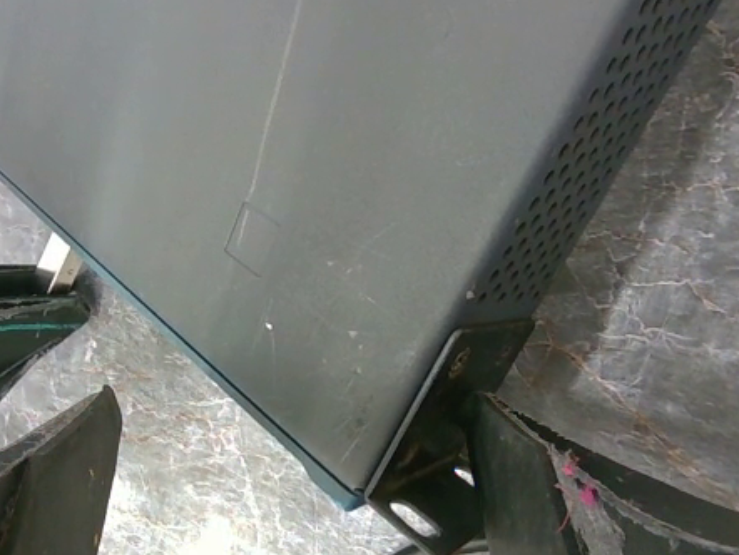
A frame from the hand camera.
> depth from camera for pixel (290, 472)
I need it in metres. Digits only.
0.197
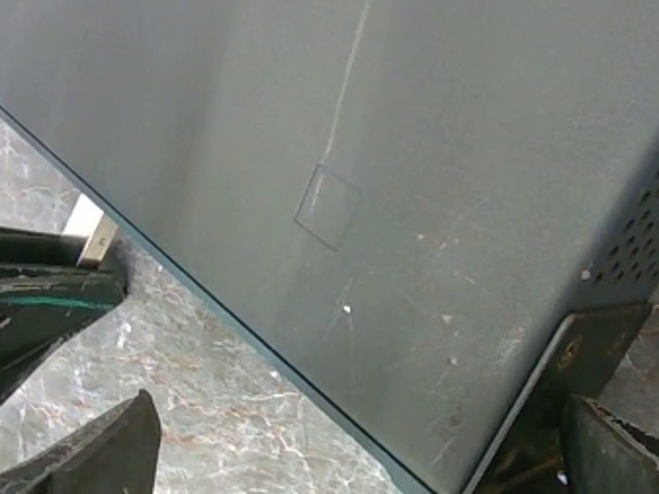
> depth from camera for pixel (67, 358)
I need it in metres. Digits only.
0.289
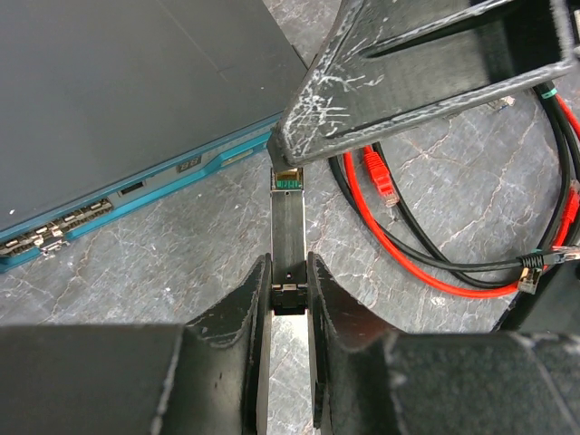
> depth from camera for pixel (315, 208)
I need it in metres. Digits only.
0.261
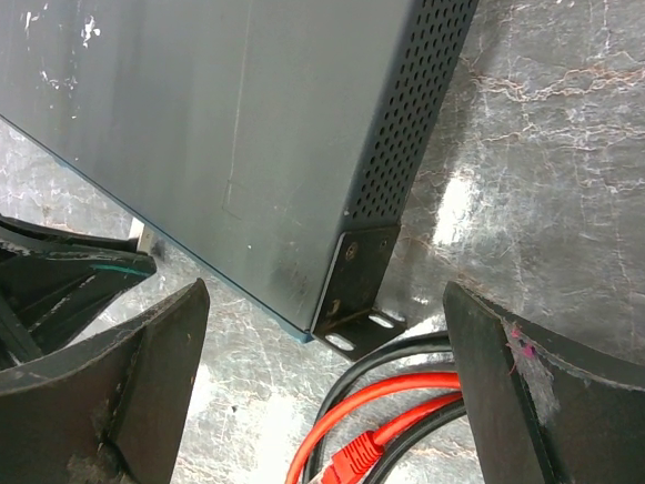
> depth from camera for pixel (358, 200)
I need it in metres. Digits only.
0.148
